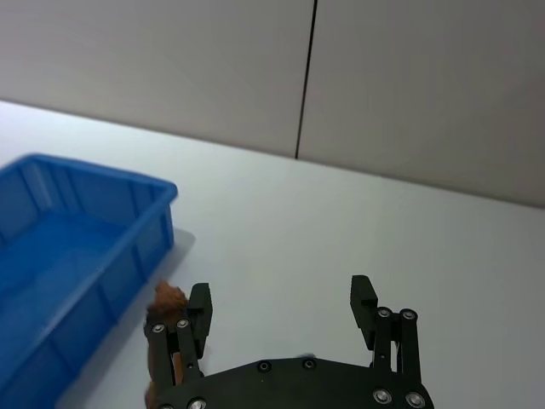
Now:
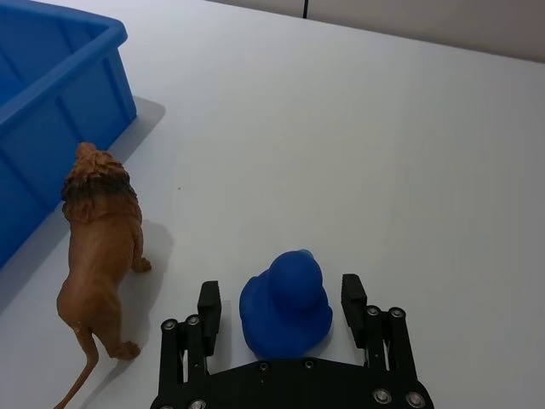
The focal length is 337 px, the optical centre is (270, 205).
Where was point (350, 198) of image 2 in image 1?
[338, 312]
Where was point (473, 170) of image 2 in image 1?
[429, 287]
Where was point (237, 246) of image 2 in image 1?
[256, 352]
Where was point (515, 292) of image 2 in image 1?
[463, 386]
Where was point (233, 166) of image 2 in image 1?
[249, 286]
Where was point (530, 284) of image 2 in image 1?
[473, 379]
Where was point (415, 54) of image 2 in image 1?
[382, 190]
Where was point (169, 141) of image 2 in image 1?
[199, 266]
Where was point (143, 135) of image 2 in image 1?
[179, 260]
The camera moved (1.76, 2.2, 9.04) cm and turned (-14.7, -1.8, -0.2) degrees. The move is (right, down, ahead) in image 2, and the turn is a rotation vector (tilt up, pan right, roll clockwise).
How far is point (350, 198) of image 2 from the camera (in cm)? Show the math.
Same point in image 1: (338, 312)
Lens distortion: small
Without the rotation = (338, 312) rotated by (14.7, 1.8, 0.2) degrees = (346, 223)
Shift in y = 223 - 198 = 25 px
Pixels from centre = 223 - 205 = 18 px
Depth = (focal length * move down - pixels from centre * move ahead) / shift = (337 * 2.2 - 18 * 9.04) / 25 = (741.4 - 162.72) / 25 = 578.68 / 25 = 23.1 cm
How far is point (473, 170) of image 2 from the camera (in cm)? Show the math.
Same point in image 1: (429, 287)
Lens distortion: small
Without the rotation = (429, 287) rotated by (14.7, 1.8, 0.2) degrees = (437, 200)
Shift in x = 437 - 473 = -36 px
Pixels from centre = 437 - 270 = 167 px
Depth = (focal length * move right - pixels from centre * move ahead) / shift = (337 * 1.76 - 167 * 9.04) / (-36) = (593.12 - 1509.68) / (-36) = -916.56 / (-36) = 25.5 cm
